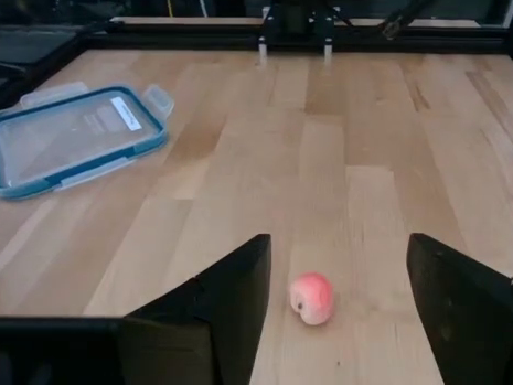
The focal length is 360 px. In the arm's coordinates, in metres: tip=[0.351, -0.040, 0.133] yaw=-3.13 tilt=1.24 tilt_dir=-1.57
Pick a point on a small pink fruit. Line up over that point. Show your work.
Small pink fruit: pixel (310, 289)
Spot straight below the gripper: below the picture
Gap right in the picture ≈ -0.003 m
Gap up in the picture ≈ 0.067 m
Picture right, in the arm's axes = (cos(yaw), sin(yaw)) = (cos(-3.13), sin(-3.13)) = (-1.000, -0.012)
Picture up, in the arm's axes = (-sin(yaw), cos(yaw)) = (0.012, -1.000)
Move = gap right * picture right + gap up * picture up = -0.003 * (-1.000, -0.012) + 0.067 * (0.012, -1.000) = (0.004, -0.067) m
Goal = tip + move = (0.351, -0.040) + (0.004, -0.067) = (0.355, -0.107) m
Distance to move = sqrt(0.004^2 + (-0.067)^2) = 0.067 m
Lined up to begin with (within 0.02 m)? 0.067 >= 0.02, so no
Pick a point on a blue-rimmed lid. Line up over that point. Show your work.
Blue-rimmed lid: pixel (60, 142)
Spot straight below the gripper: below the picture
Gap right in the picture ≈ -0.274 m
Gap up in the picture ≈ 0.262 m
Picture right, in the arm's axes = (cos(yaw), sin(yaw)) = (cos(-3.13), sin(-3.13)) = (-1.000, -0.012)
Picture up, in the arm's axes = (-sin(yaw), cos(yaw)) = (0.012, -1.000)
Move = gap right * picture right + gap up * picture up = -0.274 * (-1.000, -0.012) + 0.262 * (0.012, -1.000) = (0.277, -0.259) m
Goal = tip + move = (0.351, -0.040) + (0.277, -0.259) = (0.628, -0.299) m
Distance to move = sqrt(0.277^2 + (-0.259)^2) = 0.379 m
Lined up to begin with (within 0.02 m)? 0.379 >= 0.02, so no
